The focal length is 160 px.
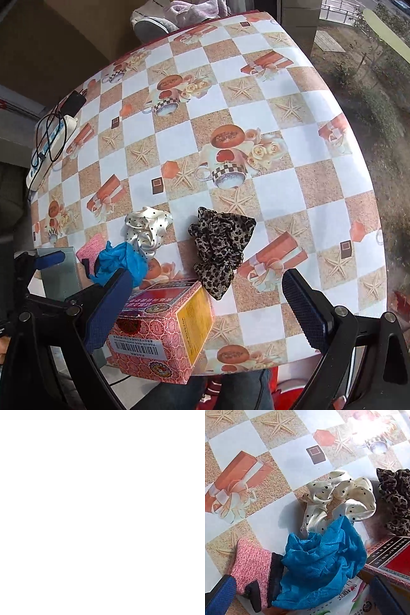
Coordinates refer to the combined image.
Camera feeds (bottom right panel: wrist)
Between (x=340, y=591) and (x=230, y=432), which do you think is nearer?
(x=340, y=591)

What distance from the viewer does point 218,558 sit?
0.170 meters

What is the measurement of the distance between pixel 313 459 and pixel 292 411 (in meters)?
0.086

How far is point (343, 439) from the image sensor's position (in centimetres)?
22.0

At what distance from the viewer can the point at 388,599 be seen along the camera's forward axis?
7.8 cm

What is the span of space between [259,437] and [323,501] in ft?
0.405

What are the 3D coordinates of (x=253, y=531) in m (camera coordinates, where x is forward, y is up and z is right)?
(0.183, -0.022, -0.064)

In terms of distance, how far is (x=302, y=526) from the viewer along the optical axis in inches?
7.18

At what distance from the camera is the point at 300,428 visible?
207 millimetres

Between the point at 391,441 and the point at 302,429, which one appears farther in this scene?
the point at 391,441

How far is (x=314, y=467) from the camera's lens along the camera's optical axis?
0.206 metres

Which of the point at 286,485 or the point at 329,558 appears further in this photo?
the point at 286,485

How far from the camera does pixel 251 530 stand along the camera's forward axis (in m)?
0.182

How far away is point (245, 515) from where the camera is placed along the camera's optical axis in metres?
0.182

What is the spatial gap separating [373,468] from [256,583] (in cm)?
22.3

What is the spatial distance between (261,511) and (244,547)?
2.04 inches

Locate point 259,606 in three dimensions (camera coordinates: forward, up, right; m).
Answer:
(0.137, -0.094, -0.049)
